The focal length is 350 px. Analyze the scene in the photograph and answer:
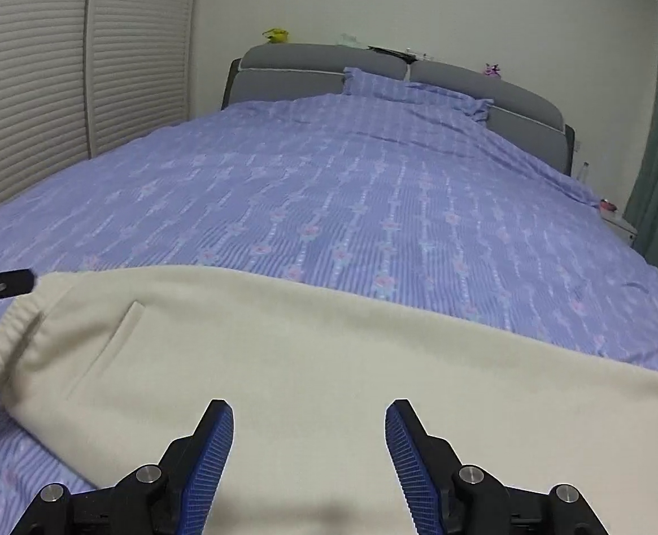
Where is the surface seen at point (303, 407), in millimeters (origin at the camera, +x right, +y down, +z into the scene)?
(-16, 92, 218)

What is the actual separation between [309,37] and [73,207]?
172.9 cm

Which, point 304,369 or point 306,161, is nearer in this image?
point 304,369

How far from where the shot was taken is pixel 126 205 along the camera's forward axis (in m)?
0.486

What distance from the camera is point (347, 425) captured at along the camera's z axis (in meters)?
0.211

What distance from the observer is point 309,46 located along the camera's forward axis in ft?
5.164

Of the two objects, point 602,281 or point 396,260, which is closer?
point 396,260

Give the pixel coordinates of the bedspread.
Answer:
[303, 206]

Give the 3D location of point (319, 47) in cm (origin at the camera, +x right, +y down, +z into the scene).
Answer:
(-3.1, -115.6, 155.9)

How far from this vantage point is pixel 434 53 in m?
1.598

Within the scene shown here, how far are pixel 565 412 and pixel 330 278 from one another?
0.875ft

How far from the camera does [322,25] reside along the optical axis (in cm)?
163.0

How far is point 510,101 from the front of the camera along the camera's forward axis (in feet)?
4.643

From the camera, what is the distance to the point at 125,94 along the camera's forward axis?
138.3cm

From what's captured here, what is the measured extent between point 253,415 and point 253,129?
97.4 cm

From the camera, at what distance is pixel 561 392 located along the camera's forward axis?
252 millimetres

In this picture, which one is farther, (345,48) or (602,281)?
(345,48)

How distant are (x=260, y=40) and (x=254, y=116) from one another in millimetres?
904
